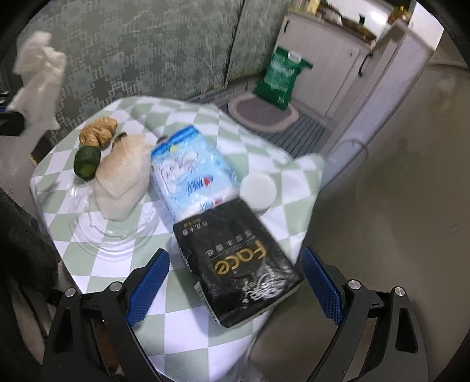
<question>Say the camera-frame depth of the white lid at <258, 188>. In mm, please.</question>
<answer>142 mm</answer>
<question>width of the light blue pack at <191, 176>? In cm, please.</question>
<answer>5.7 cm</answer>
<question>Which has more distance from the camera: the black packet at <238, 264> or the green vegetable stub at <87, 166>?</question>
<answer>the green vegetable stub</answer>
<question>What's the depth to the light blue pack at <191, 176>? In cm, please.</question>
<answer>12.7 cm</answer>
